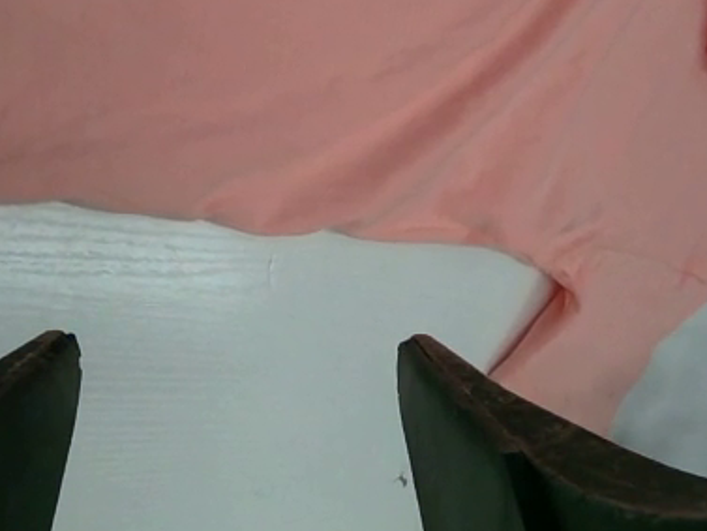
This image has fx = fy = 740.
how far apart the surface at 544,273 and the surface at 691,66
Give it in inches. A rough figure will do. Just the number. 6
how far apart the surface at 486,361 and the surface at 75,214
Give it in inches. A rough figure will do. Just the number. 11
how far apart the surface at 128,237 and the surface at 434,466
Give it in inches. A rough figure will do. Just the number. 7
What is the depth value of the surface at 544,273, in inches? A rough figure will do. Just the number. 17
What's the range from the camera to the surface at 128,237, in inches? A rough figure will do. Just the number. 10
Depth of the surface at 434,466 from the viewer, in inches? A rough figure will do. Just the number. 5
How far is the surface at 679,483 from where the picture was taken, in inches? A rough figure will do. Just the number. 3
